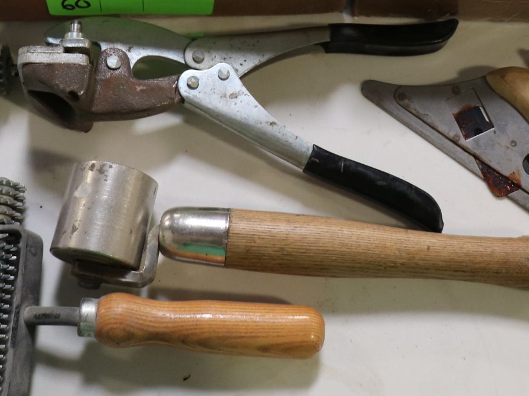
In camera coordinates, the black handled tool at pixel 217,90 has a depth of 76.9 cm.
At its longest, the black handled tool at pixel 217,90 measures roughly 25.7 cm.
